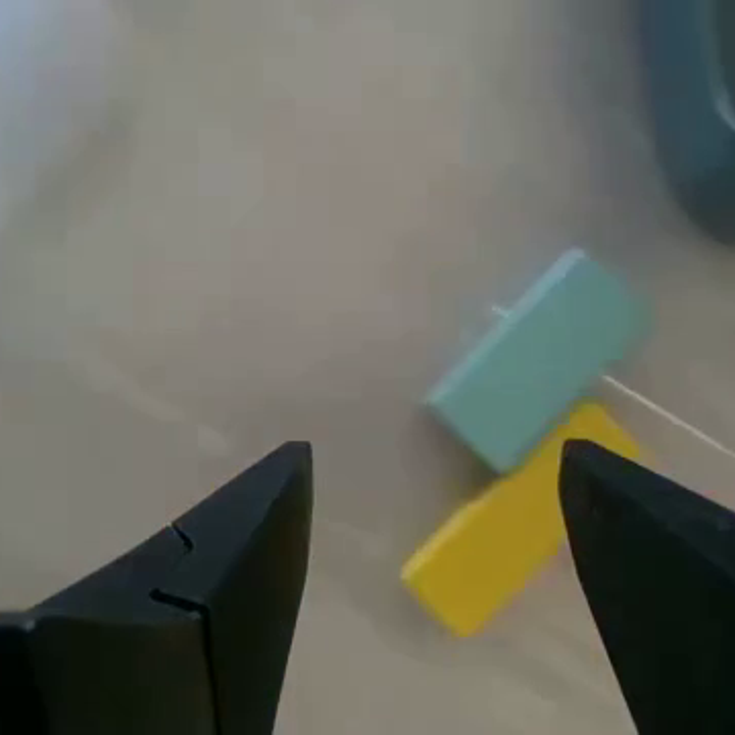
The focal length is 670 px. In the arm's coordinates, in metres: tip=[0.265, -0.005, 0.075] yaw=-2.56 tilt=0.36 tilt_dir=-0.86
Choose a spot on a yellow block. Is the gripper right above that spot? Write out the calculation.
Yellow block: pixel (505, 548)
Where the gripper would land: (441, 430)
Offset right in the image ≈ 0.016 m
Offset up in the image ≈ -0.030 m
Image right, in the arm's axes = (cos(yaw), sin(yaw)) = (cos(-2.56), sin(-2.56)) = (-0.836, -0.549)
Image up, in the arm's axes = (-sin(yaw), cos(yaw)) = (0.549, -0.836)
Move = offset right × image right + offset up × image up = 0.016 × (-0.836, -0.549) + (-0.030) × (0.549, -0.836) = (-0.030, 0.016) m
New position = tip + move = (0.265, -0.005) + (-0.030, 0.016) = (0.235, 0.011) m
Length of the move = √((-0.030)² + 0.016²) = 0.034 m
Lined up (within 0.02 m)? 0.034 ≥ 0.02, so no
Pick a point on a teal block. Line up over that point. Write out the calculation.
Teal block: pixel (537, 388)
Where the gripper would land: (441, 430)
Offset right in the image ≈ 0.025 m
Offset up in the image ≈ 0.011 m
Image right, in the arm's axes = (cos(yaw), sin(yaw)) = (cos(-2.56), sin(-2.56)) = (-0.836, -0.549)
Image up, in the arm's axes = (-sin(yaw), cos(yaw)) = (0.549, -0.836)
Move = offset right × image right + offset up × image up = 0.025 × (-0.836, -0.549) + 0.011 × (0.549, -0.836) = (-0.015, -0.023) m
New position = tip + move = (0.265, -0.005) + (-0.015, -0.023) = (0.250, -0.028) m
Length of the move = √((-0.015)² + (-0.023)²) = 0.027 m
Lined up before moving (within 0.02 m)? 0.027 ≥ 0.02, so no
